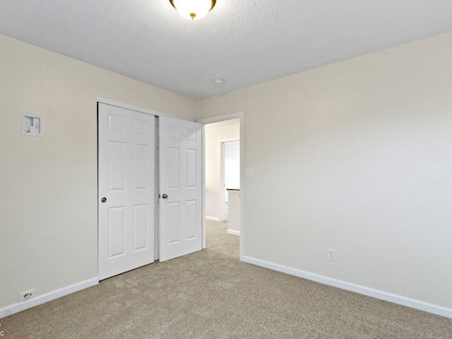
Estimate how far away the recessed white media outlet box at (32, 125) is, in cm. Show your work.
Endpoints: (31, 114), (31, 135)
Actual size ~ 19.2 cm
Size in pixels = 135 - 114 = 21 px
Focal length ~ 260 px
Depth = focal length * actual size / size in pixels = 260 * 19.2 / 21 = 237.7 cm
